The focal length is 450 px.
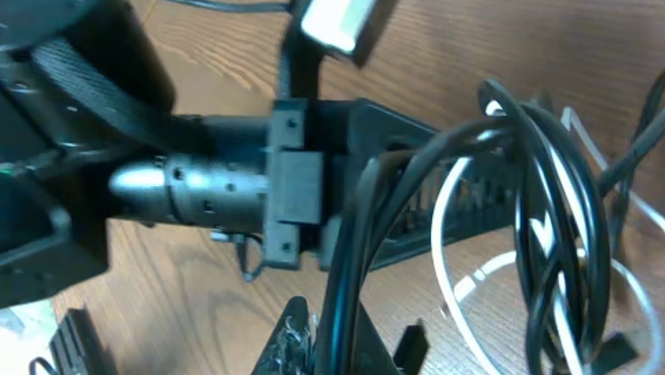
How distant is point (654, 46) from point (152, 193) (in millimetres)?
312

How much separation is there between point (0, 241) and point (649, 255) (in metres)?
0.321

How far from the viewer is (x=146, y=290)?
0.544 m

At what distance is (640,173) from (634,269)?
2.27 inches

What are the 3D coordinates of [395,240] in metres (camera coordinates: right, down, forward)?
(0.024, 0.020, 0.174)

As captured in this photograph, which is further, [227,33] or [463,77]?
[227,33]

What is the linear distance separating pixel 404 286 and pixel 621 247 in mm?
141

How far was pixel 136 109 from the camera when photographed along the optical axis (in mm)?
163

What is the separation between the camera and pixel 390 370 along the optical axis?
0.066m

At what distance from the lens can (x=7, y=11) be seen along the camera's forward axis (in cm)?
15.0

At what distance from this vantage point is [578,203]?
0.129m

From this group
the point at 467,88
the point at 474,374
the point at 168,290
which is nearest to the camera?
the point at 474,374

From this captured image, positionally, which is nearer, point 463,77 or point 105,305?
point 463,77

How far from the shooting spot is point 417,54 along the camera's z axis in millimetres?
403

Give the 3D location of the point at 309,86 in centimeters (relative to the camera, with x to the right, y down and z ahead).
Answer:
(-1.0, -4.3, 19.0)

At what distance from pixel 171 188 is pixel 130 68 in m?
0.055

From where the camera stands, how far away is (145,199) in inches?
7.88

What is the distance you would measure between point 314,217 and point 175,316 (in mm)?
392

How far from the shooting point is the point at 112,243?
0.635m

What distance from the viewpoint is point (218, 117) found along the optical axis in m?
0.205

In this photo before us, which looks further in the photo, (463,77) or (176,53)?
(176,53)

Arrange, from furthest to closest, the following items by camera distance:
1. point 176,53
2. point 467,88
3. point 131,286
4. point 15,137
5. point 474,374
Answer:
point 176,53
point 131,286
point 467,88
point 474,374
point 15,137

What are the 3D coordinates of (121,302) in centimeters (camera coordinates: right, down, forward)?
(-27.3, 14.9, 56.8)
